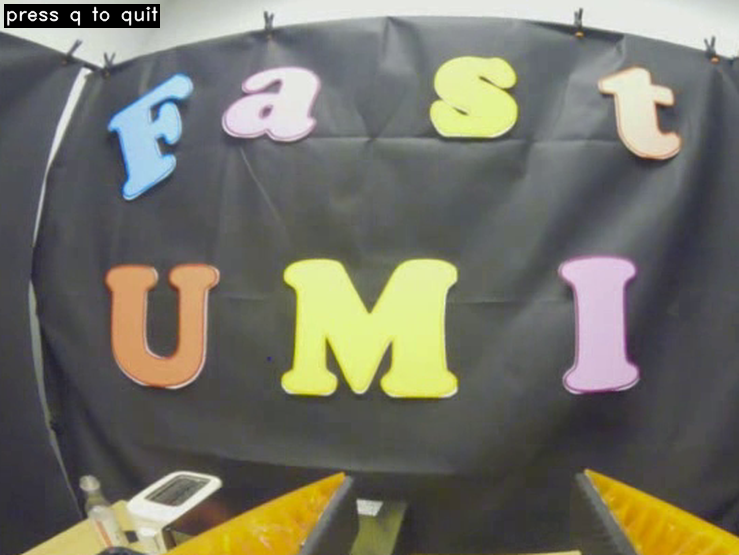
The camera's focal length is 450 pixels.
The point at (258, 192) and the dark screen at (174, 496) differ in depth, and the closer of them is the dark screen at (174, 496).
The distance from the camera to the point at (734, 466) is 65.7 cm.
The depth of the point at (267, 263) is 93.5 cm.
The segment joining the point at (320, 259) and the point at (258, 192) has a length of 23.2 cm.
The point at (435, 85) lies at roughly 94.4 cm from the camera.
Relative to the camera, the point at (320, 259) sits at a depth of 92.3 cm.
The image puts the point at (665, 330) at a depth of 76.9 cm.
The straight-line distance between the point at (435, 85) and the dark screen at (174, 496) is 111.5 cm.
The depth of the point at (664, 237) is 78.1 cm.
